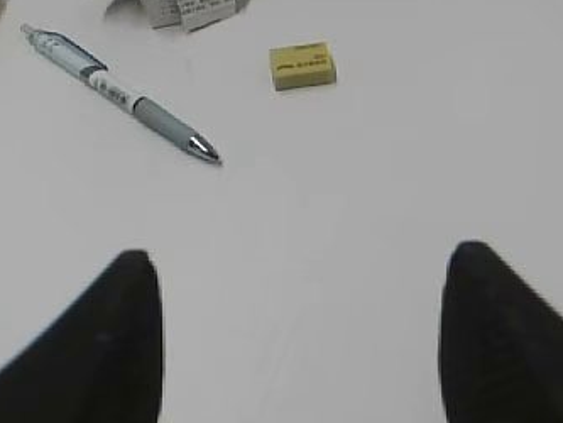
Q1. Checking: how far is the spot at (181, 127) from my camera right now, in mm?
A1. Its depth is about 418 mm.

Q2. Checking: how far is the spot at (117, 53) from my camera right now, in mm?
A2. Its depth is about 459 mm.

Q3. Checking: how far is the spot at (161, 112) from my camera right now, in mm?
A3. Its depth is about 424 mm.

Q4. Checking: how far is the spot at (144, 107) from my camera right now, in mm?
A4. Its depth is about 426 mm.

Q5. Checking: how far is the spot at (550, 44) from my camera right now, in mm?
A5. Its depth is about 447 mm.

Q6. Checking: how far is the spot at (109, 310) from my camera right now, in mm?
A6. Its depth is about 99 mm.

